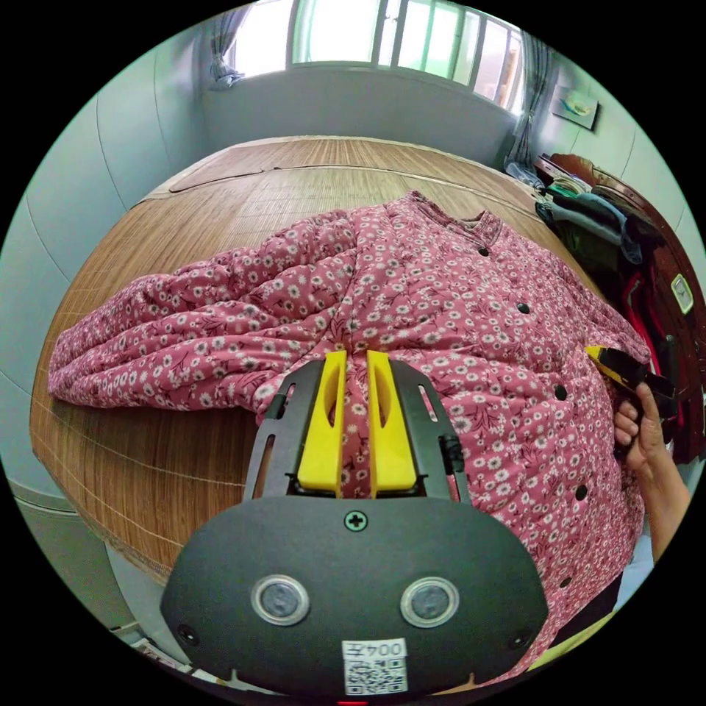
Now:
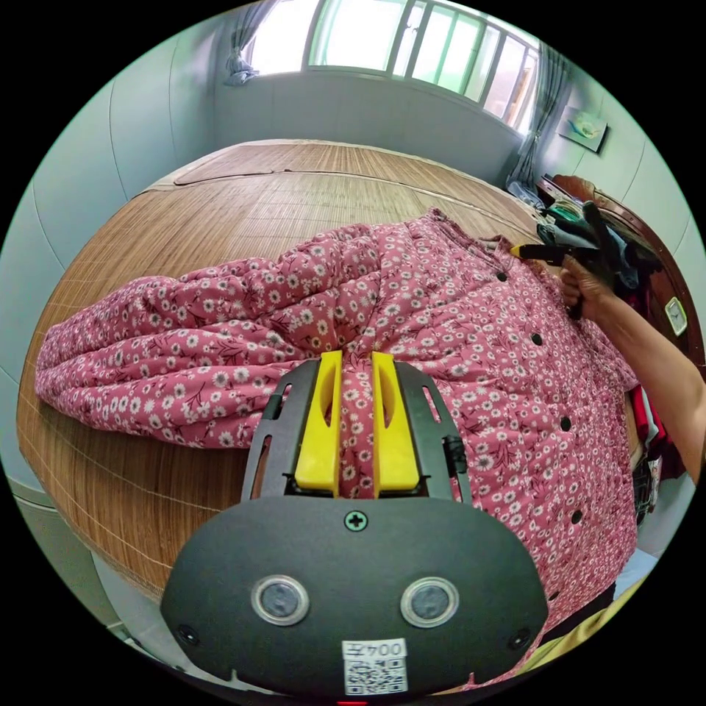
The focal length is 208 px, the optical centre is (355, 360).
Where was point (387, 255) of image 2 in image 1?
[362, 233]
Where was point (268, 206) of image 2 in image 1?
[256, 204]
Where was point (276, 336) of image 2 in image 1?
[252, 307]
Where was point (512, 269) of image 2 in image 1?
[495, 244]
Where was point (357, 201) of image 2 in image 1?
[342, 190]
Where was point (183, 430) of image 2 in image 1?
[171, 394]
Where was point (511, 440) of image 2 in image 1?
[491, 404]
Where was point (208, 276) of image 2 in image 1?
[198, 268]
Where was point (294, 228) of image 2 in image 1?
[280, 221]
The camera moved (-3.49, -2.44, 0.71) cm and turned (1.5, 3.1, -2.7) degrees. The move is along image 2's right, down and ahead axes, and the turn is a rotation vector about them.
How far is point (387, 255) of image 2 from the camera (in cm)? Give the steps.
In image 1: (362, 233)
Lens distortion: too large to triangulate
Estimated depth ≈ 22.3 cm
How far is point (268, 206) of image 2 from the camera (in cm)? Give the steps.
In image 1: (256, 204)
Lens distortion: too large to triangulate
Estimated depth ≈ 31.8 cm
